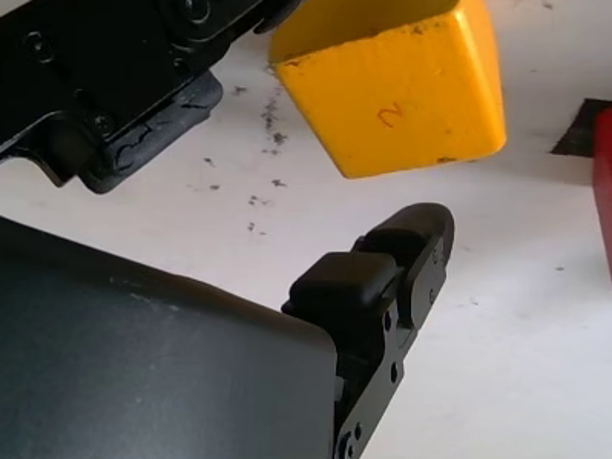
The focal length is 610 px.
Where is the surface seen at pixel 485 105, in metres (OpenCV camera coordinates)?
(0.043, -0.030, 0.143)

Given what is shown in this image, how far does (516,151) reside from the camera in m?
0.229

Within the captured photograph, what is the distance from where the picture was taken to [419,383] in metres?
0.427

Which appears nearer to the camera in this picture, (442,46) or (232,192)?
(442,46)

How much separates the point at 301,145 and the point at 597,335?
0.207 meters

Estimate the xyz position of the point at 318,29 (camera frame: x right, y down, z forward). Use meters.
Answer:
(0.003, -0.048, 0.141)

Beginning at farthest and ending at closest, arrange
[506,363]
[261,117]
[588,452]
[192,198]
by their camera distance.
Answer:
[588,452] → [506,363] → [192,198] → [261,117]

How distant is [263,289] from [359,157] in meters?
0.192

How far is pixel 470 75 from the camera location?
13.6 cm

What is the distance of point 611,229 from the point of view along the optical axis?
8.07 inches

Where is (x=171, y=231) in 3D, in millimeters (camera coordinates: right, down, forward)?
(-69, 1, 305)

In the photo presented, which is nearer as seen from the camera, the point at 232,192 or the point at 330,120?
the point at 330,120

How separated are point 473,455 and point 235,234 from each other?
0.359 meters

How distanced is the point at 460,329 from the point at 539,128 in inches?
6.49

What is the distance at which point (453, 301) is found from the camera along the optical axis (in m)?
0.328

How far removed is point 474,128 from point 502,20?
0.054m

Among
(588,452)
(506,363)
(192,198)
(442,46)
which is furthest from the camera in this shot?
(588,452)

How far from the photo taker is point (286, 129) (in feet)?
0.765

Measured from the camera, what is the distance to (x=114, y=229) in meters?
0.312

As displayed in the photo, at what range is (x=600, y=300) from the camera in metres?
0.307

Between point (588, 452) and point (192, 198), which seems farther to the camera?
point (588, 452)

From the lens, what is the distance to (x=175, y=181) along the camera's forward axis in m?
0.270

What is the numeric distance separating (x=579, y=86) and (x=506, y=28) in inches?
1.42
